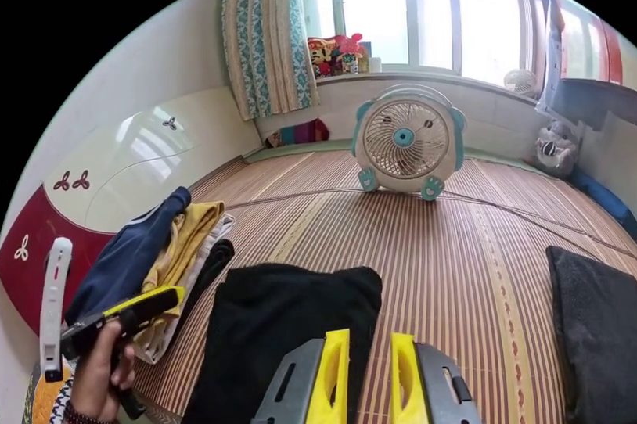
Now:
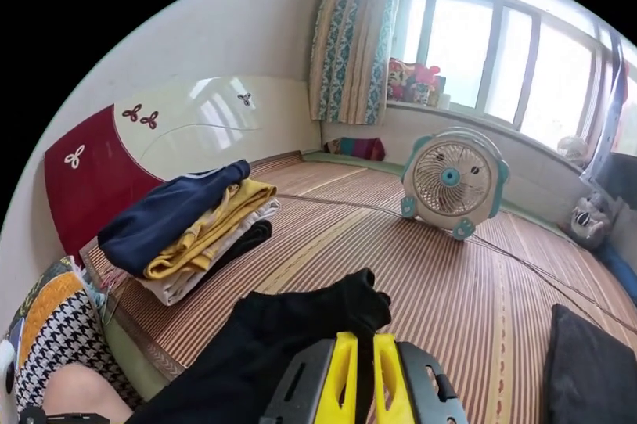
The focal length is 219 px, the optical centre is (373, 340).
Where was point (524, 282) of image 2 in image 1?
[509, 227]
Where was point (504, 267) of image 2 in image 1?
[484, 217]
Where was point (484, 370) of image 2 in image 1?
[493, 336]
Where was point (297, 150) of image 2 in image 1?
[239, 155]
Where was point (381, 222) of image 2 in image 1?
[344, 203]
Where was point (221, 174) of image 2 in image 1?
[163, 209]
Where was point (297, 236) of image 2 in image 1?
[263, 243]
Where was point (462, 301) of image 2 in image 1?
[451, 266]
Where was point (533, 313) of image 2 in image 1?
[527, 260]
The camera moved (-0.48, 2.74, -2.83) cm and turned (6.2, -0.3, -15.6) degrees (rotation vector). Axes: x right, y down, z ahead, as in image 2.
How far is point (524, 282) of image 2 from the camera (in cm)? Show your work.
Match in image 1: (509, 227)
Lens distortion: too large to triangulate
Estimated depth ≈ 50.9 cm
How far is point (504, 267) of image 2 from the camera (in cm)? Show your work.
Match in image 1: (484, 217)
Lens distortion: too large to triangulate
Estimated depth ≈ 54.0 cm
